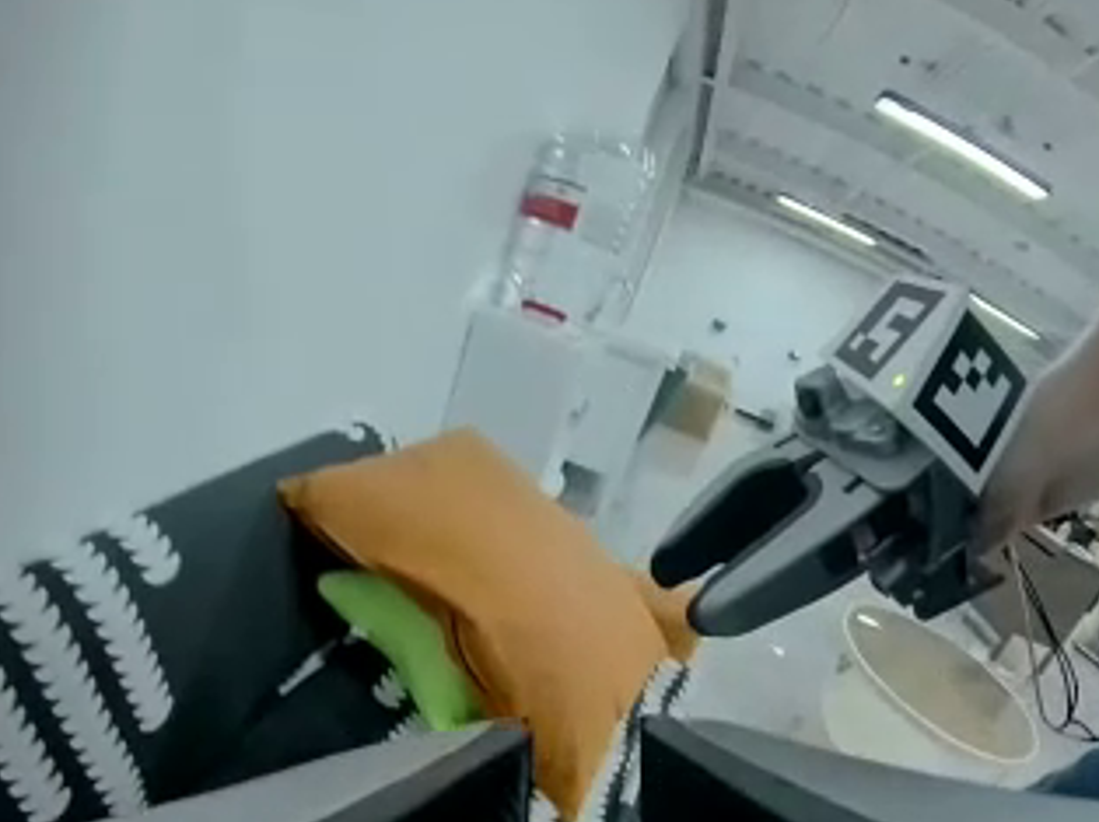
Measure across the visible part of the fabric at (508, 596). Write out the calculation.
Actual size ~ 44.8 cm
Edges: (384, 456), (621, 724)
Apparent size = sqrt((621 - 384)**2 + (724 - 456)**2) = 358 px
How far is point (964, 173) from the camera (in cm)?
313.3
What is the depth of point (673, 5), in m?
1.75
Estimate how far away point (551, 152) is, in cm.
118.5
